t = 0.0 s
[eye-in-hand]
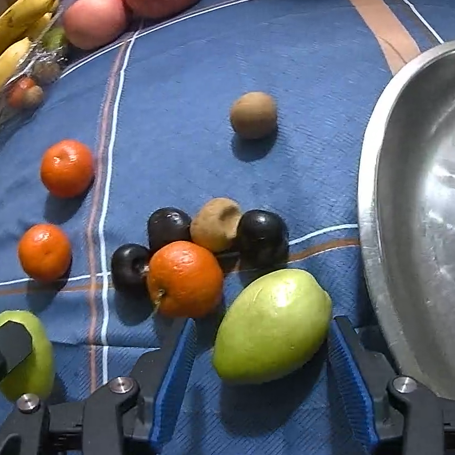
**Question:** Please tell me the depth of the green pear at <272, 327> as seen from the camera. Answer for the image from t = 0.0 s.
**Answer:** approx. 4.5 inches

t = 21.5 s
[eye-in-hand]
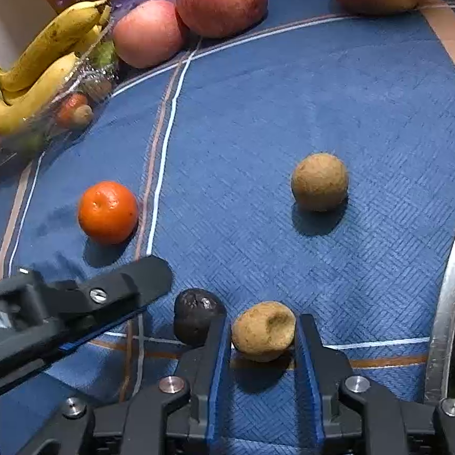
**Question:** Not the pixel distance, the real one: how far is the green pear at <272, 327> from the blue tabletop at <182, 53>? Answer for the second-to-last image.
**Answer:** approx. 8.3 inches

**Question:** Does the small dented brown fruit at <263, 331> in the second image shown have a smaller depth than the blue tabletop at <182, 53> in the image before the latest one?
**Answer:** yes

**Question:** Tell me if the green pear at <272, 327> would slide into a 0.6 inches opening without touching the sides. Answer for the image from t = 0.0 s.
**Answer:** no

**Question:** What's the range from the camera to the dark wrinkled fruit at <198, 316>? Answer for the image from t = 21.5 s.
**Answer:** approx. 5.4 inches

